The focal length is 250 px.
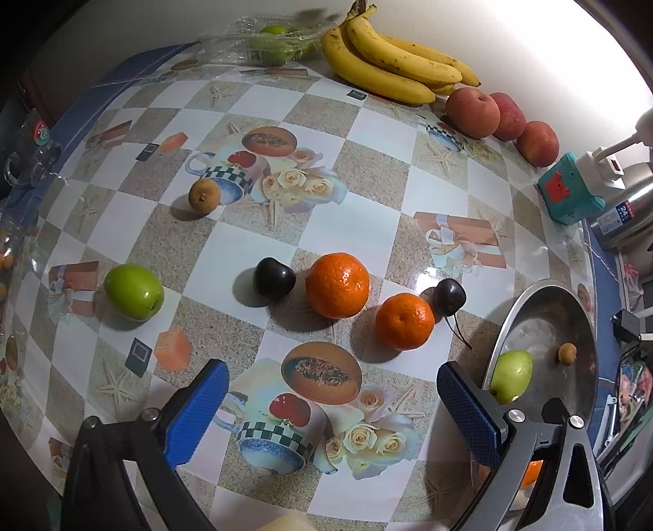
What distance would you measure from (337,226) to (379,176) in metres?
0.067

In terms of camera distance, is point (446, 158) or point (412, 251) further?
point (446, 158)

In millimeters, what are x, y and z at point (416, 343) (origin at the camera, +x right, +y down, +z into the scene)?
(52, 34, 144)

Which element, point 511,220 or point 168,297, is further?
point 511,220

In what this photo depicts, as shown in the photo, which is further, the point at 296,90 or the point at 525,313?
the point at 296,90

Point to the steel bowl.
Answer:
(588, 368)

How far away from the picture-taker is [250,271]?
0.542 feet

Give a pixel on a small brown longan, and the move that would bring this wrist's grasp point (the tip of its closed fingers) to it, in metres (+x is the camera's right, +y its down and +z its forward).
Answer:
[204,195], offset (-0.089, -0.100, 0.022)

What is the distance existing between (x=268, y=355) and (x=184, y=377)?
61 mm

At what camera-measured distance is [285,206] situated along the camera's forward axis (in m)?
0.182

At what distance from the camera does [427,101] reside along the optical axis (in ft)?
0.748

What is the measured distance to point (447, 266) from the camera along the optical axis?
18.8 centimetres

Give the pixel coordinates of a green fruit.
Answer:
[134, 291]

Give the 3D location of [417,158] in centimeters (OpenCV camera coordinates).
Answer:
(8.6, -12.8, 21.4)

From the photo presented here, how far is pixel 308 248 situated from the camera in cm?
17.5

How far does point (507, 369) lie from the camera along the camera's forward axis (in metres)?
0.141

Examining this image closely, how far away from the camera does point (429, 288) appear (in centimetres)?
18.1

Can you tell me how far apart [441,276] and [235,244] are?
6.23 inches

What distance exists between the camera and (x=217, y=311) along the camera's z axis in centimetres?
15.5

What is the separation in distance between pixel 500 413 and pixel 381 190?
18.3cm
